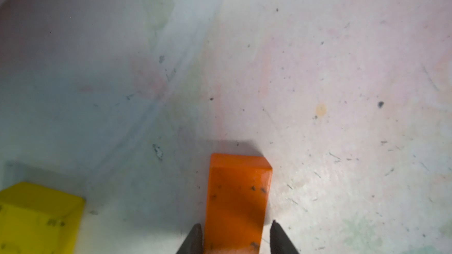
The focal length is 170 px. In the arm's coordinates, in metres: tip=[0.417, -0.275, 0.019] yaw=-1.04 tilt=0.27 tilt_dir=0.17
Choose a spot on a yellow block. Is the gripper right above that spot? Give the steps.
Yellow block: pixel (38, 214)
Going straight down, the gripper lands at: (236, 225)
Offset right in the picture ≈ -0.088 m
Offset up in the picture ≈ 0.020 m
Picture right, in the arm's axes = (cos(yaw), sin(yaw)) = (cos(-1.04), sin(-1.04)) = (0.506, -0.862)
Picture up, in the arm's axes = (-sin(yaw), cos(yaw)) = (0.862, 0.506)
Move = offset right * picture right + offset up * picture up = -0.088 * (0.506, -0.862) + 0.020 * (0.862, 0.506) = (-0.027, 0.086) m
New position = tip + move = (0.417, -0.275) + (-0.027, 0.086) = (0.390, -0.189) m
Length of the move = sqrt((-0.027)^2 + 0.086^2) = 0.090 m
Lined up (within 0.02 m)? 0.090 >= 0.02, so no
